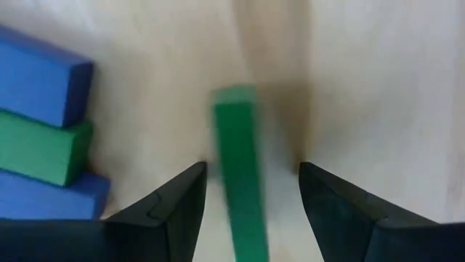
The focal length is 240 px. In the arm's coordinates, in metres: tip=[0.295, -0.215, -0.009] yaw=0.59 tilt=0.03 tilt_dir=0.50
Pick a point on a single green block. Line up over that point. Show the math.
Single green block: pixel (236, 145)
Spot straight below the gripper: (255, 174)
Error right in the image ≈ -0.009 m
Error up in the image ≈ 0.018 m
Image right, in the arm's axes = (cos(yaw), sin(yaw)) = (cos(0.59), sin(0.59)) = (0.831, 0.556)
Image up, in the arm's axes = (-sin(yaw), cos(yaw)) = (-0.556, 0.831)
Move = error right × image right + error up × image up = -0.009 × (0.831, 0.556) + 0.018 × (-0.556, 0.831) = (-0.017, 0.010) m
Goal = tip + move = (0.295, -0.215) + (-0.017, 0.010) = (0.278, -0.205) m
Distance to move = √((-0.017)² + 0.010²) = 0.01972 m
Lined up to begin with (within 0.02 m)? 0.01972 < 0.02, so yes
